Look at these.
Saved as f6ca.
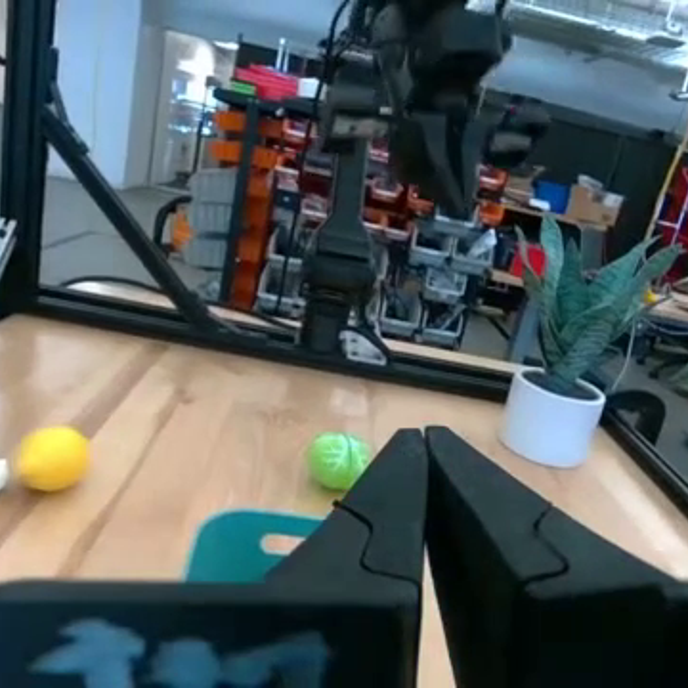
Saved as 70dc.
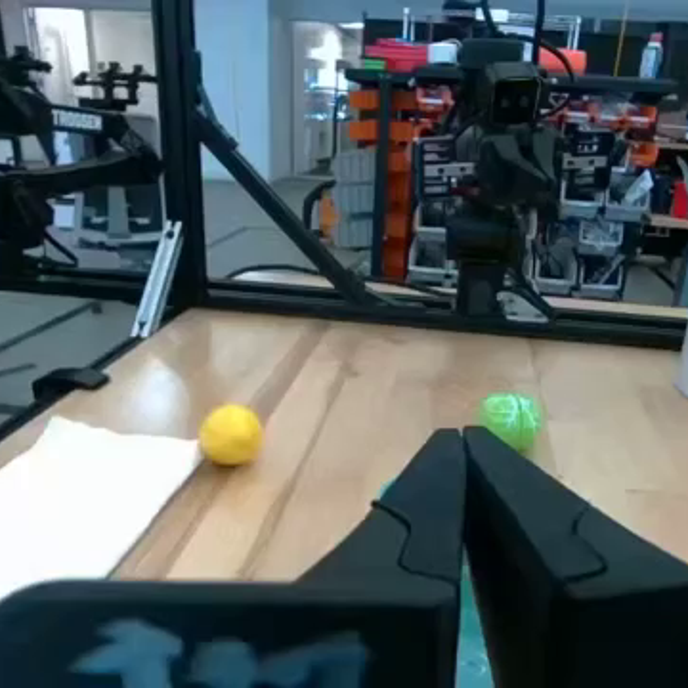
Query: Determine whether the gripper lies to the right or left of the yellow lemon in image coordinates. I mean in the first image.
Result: right
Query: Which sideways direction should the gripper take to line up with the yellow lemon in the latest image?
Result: left
